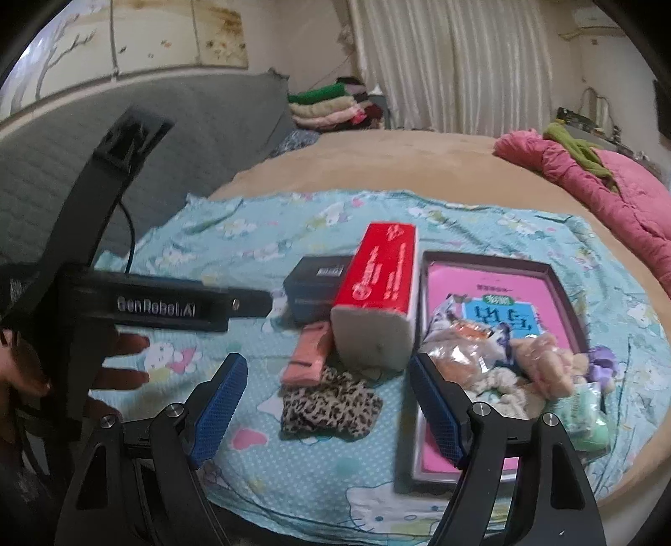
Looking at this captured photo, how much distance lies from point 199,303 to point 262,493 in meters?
0.20

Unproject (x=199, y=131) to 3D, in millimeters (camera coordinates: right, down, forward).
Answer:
(-540, -643, 822)

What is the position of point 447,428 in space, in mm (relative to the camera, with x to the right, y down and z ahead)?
(39, 47, 72)

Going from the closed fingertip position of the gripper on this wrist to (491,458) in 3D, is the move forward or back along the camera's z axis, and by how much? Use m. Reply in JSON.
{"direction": "back", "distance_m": 0.080}

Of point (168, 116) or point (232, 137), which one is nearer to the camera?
point (168, 116)

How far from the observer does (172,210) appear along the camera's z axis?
0.73m

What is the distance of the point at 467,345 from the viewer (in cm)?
21.7

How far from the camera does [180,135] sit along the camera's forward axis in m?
0.73

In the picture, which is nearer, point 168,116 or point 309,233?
point 309,233

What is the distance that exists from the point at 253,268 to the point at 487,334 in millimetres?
384

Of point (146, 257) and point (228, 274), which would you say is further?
point (146, 257)

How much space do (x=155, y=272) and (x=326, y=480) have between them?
0.53 metres

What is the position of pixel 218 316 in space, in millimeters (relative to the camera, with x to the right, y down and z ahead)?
(-49, 12, 105)

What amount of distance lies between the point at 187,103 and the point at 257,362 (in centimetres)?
107.7

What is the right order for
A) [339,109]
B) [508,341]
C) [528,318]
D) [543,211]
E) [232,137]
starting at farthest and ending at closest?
[339,109] → [232,137] → [543,211] → [528,318] → [508,341]

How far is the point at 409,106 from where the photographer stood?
84.13 inches

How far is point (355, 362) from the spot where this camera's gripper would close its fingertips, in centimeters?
15.5

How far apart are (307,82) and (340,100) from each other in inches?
37.30

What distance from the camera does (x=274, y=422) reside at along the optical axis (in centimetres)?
23.4

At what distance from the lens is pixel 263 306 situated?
0.17 meters

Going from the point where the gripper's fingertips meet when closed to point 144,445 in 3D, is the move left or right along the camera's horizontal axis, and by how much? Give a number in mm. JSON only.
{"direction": "left", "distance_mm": 60}

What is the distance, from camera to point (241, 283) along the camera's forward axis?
0.43m

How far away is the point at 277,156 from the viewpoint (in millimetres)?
1244

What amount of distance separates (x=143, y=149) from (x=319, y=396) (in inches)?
9.22

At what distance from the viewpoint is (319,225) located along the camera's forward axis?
0.55m

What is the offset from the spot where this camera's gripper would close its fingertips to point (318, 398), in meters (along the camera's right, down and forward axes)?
(-0.013, 0.066, 0.096)

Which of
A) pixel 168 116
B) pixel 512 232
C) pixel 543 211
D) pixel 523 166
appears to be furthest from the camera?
pixel 523 166
